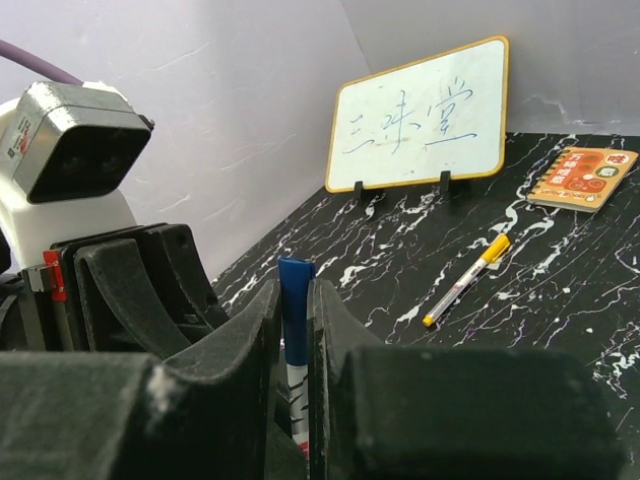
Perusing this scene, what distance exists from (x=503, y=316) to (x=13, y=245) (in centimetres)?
38.7

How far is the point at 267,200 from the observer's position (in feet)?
2.546

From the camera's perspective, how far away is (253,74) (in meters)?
0.702

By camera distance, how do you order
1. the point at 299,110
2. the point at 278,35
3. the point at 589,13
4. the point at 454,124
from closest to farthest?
1. the point at 589,13
2. the point at 454,124
3. the point at 278,35
4. the point at 299,110

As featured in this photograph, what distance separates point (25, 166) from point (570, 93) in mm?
629

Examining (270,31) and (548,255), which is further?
(270,31)

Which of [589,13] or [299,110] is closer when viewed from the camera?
[589,13]

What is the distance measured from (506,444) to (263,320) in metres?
0.075

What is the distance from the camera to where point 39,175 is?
5.58 inches

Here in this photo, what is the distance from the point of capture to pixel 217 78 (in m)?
0.674

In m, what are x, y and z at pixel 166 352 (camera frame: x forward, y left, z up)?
(0.154, 0.060, -0.044)

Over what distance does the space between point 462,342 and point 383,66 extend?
59.3 centimetres

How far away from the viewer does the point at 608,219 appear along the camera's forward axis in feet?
1.365

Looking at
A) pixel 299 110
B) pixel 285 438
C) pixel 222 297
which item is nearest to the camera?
pixel 285 438

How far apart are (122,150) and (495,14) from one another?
22.92 inches

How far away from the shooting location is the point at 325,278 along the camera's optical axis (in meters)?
0.569

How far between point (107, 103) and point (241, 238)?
0.610 metres

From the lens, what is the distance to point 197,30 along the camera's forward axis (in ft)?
2.100

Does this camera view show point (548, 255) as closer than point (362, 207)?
Yes

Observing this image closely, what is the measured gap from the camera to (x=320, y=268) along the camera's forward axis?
59.3cm

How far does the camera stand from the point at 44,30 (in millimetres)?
542

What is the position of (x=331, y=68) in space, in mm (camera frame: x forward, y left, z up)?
(776, -23, 333)

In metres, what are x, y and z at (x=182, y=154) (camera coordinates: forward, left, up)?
(0.676, 0.233, 0.144)
